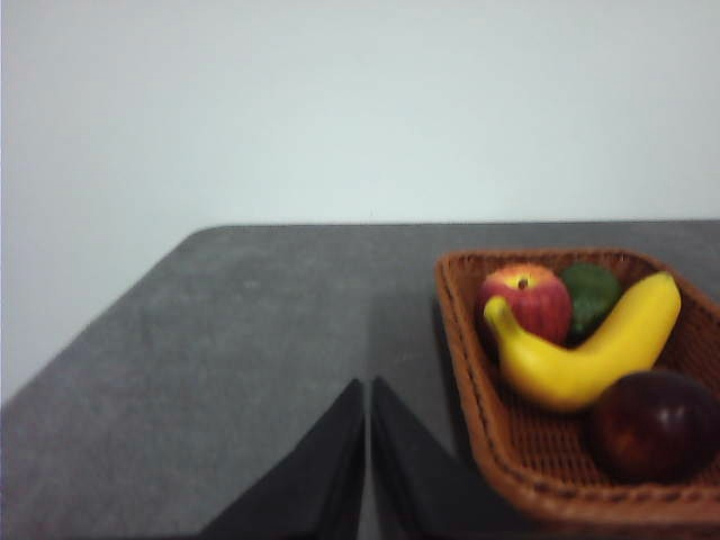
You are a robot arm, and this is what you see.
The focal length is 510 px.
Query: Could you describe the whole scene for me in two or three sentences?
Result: A brown container holding a yellow banana, a reddish fruit, a dark round fruit and a dark green item sits on the right side of a dark grey surface. The rest of the surface is mostly bare, with a plain pale background behind it. Dark gripper fingers reach in from the bottom edge.
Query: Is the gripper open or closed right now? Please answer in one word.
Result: Closed
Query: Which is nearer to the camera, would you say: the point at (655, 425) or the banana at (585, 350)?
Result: point at (655, 425)
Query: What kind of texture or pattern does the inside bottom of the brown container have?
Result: A woven-looking texture
